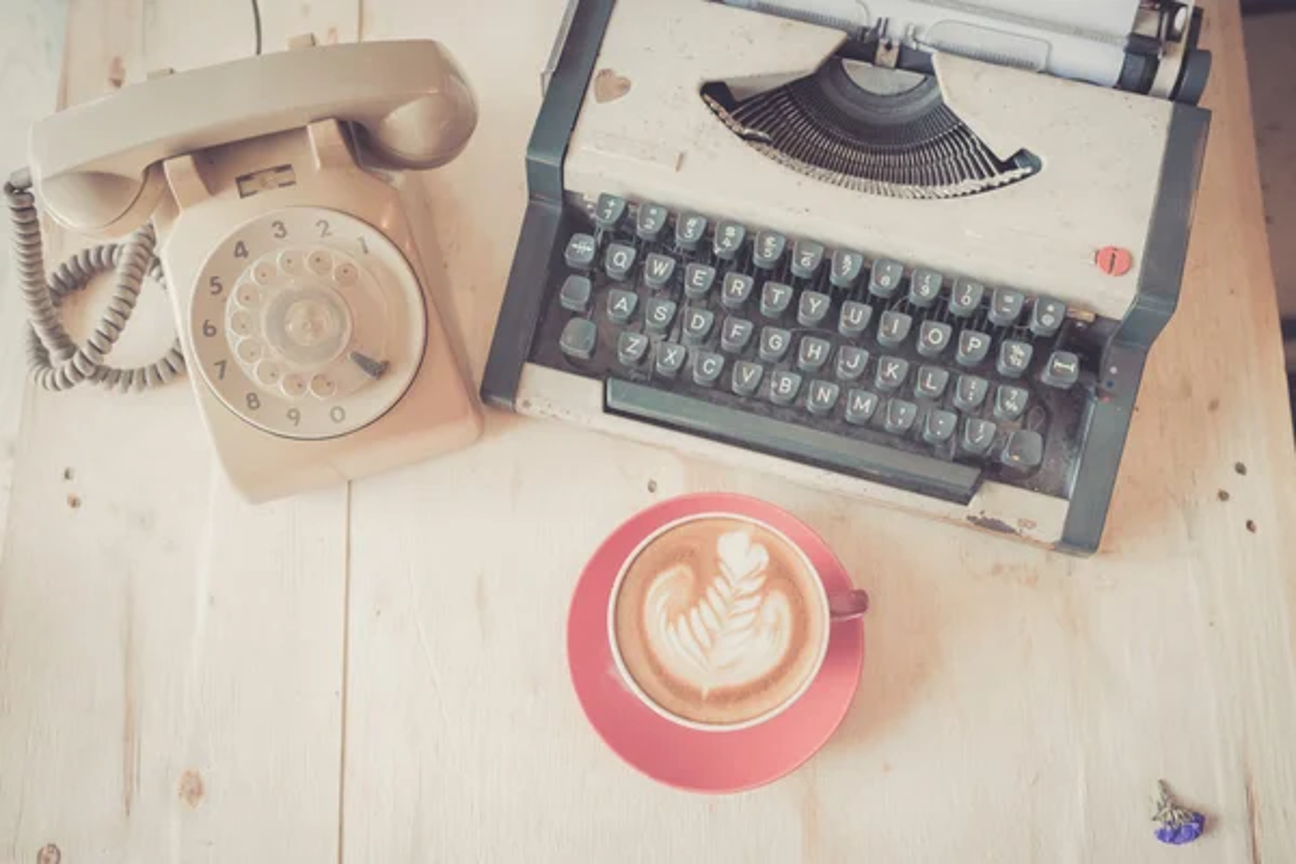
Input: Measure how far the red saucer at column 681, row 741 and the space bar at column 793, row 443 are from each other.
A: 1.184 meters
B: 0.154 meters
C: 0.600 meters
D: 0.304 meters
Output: B
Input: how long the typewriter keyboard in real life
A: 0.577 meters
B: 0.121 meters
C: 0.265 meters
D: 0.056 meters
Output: C
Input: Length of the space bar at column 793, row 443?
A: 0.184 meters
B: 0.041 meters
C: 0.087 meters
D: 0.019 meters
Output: A
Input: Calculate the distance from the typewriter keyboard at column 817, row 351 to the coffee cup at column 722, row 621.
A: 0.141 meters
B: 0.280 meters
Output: A
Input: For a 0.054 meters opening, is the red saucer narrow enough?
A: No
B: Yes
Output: A
